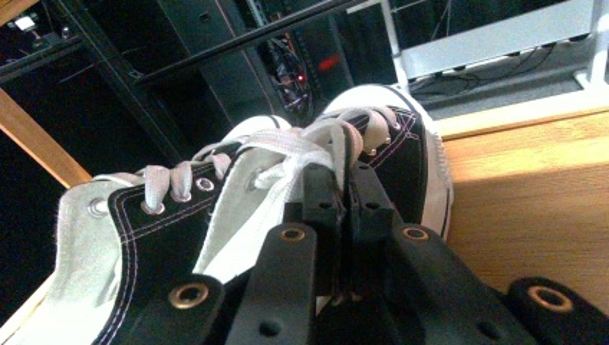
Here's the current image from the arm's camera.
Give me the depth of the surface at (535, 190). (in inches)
6.1 in
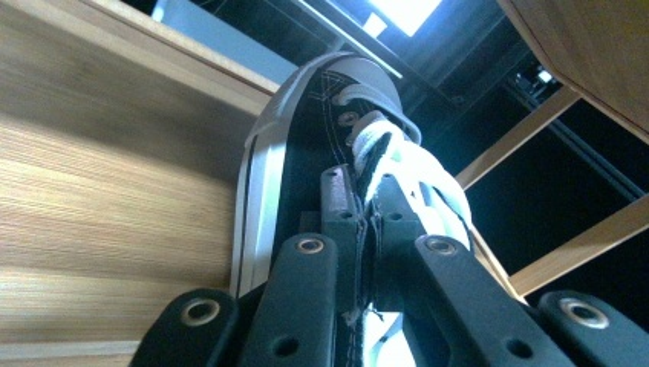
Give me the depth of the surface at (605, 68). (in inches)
9.6 in
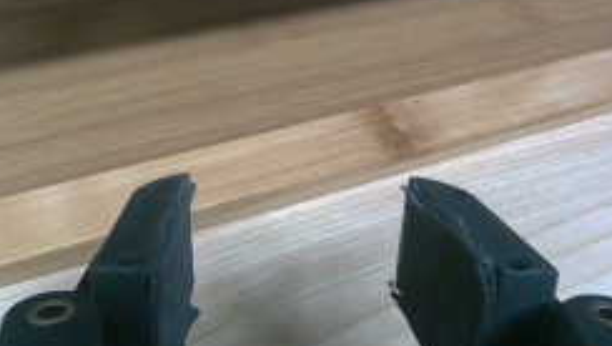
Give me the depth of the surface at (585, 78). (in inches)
7.7 in
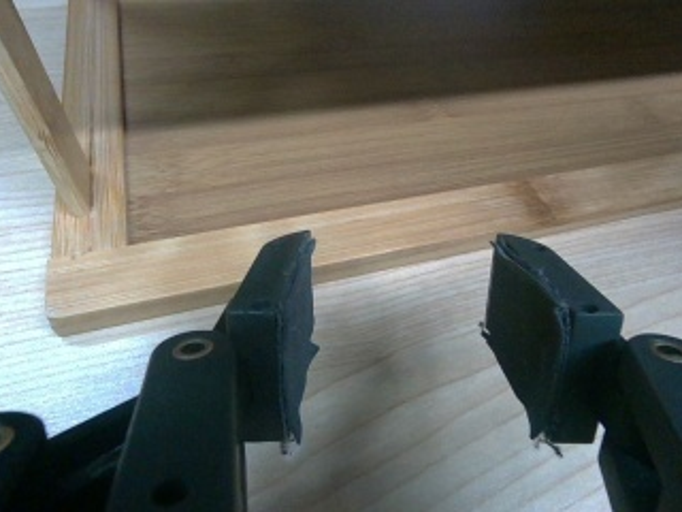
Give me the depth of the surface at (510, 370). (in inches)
3.6 in
